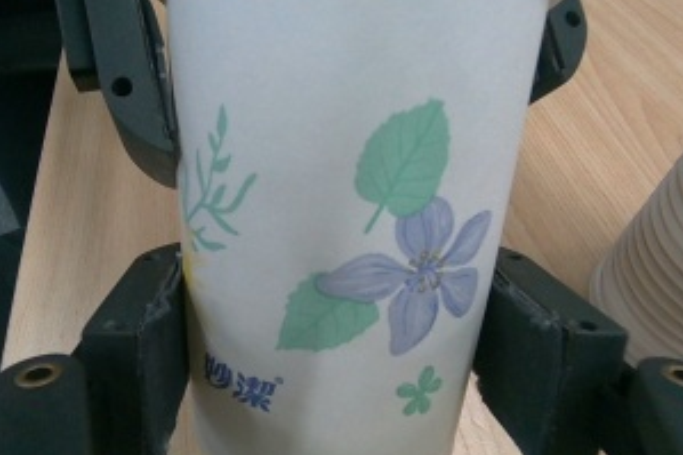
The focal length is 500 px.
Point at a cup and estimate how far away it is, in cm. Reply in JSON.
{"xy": [348, 229], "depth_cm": 6.6}
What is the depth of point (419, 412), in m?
0.079
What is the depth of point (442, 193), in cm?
6.6
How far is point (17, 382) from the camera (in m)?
0.064
